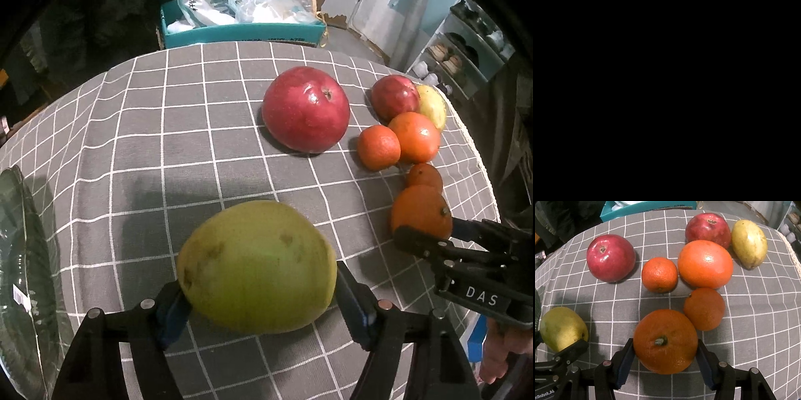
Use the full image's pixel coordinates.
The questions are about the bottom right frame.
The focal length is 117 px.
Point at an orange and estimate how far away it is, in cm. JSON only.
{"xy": [665, 341], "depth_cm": 7.5}
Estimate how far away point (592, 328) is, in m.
0.141
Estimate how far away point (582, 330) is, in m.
0.114
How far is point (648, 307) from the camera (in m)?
0.143
